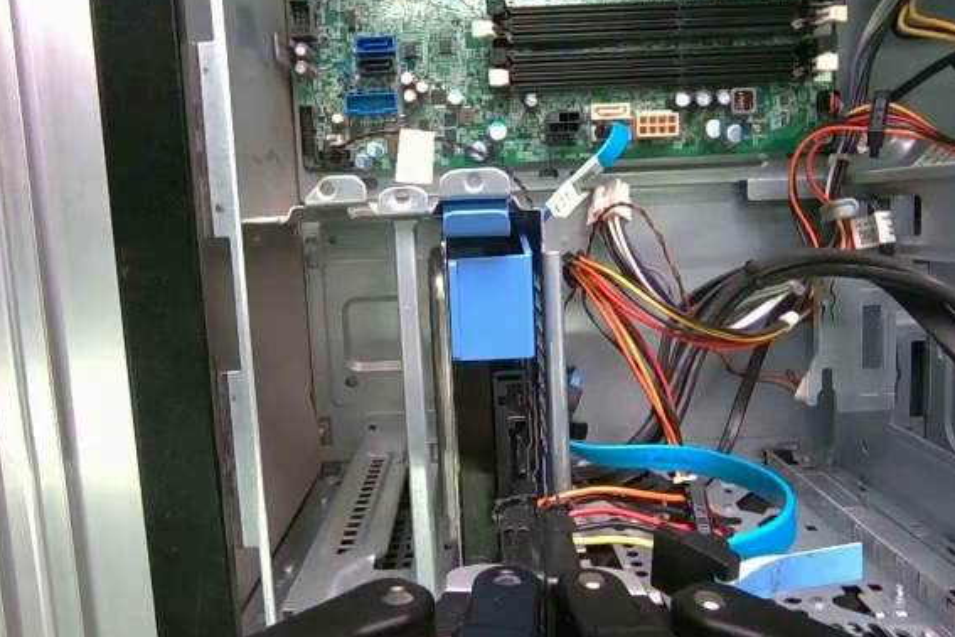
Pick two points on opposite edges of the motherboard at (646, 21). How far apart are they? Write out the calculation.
Real span ≈ 24.4 cm
Endpoints: (290, 21), (841, 21)
Span in pixels = 841 - 290 = 551 px
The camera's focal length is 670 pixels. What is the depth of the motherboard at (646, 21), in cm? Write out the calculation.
Distance from the camera = focal length · real span / span in pixels = 670 · 24.4 / 551 = 29.7 cm
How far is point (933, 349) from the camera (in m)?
0.31
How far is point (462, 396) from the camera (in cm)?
17.9
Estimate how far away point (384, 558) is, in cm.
22.5
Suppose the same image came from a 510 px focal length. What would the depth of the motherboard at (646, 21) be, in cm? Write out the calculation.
Distance from the camera = focal length · real span / span in pixels = 510 · 24.4 / 551 = 22.6 cm
